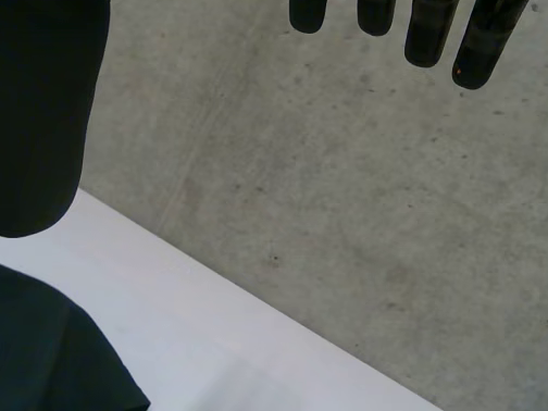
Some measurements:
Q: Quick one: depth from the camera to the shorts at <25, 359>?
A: around 13 inches
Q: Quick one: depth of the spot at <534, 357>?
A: around 26 inches
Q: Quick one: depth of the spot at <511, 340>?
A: around 26 inches
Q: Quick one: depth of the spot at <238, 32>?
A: around 27 inches
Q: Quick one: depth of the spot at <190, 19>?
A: around 28 inches
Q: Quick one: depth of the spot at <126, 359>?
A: around 19 inches
